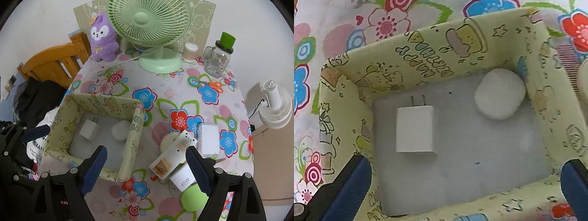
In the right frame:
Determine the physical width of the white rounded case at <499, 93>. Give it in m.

Approx. 0.047 m.

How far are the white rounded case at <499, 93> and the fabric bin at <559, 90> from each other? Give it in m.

Approx. 0.080 m.

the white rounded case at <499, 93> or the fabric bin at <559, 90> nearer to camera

The fabric bin.

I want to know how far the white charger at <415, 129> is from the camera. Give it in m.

Approx. 0.238 m.

